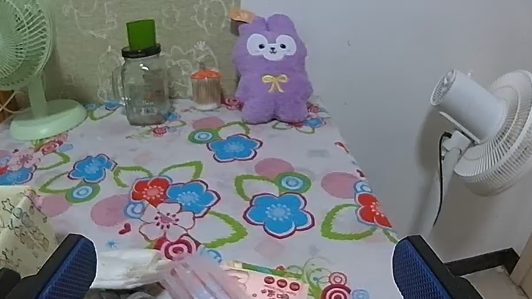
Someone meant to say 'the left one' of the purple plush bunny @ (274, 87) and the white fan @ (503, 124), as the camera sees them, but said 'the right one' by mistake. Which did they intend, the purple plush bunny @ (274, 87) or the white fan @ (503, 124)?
the purple plush bunny

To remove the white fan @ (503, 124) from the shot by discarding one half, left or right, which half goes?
right

